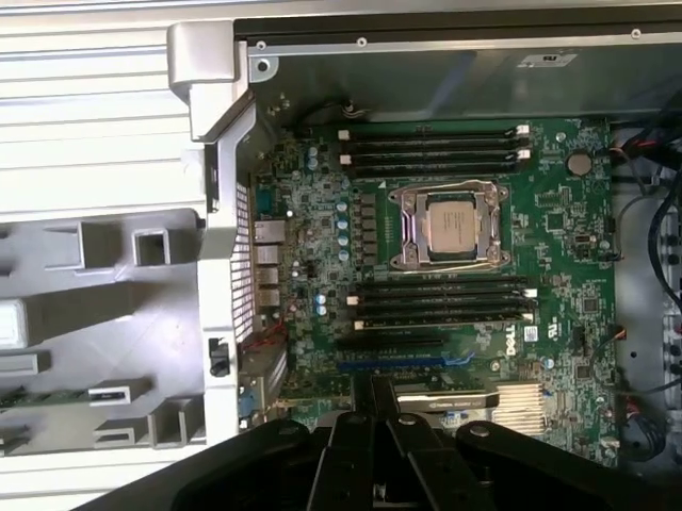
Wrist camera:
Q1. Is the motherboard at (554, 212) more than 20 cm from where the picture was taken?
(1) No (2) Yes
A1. (2) Yes

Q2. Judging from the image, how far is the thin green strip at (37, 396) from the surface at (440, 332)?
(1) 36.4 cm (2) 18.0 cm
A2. (1) 36.4 cm

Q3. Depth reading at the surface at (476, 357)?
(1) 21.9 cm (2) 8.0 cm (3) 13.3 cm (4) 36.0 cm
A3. (4) 36.0 cm

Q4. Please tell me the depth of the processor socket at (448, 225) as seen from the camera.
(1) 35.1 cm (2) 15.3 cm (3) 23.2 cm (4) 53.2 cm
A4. (1) 35.1 cm

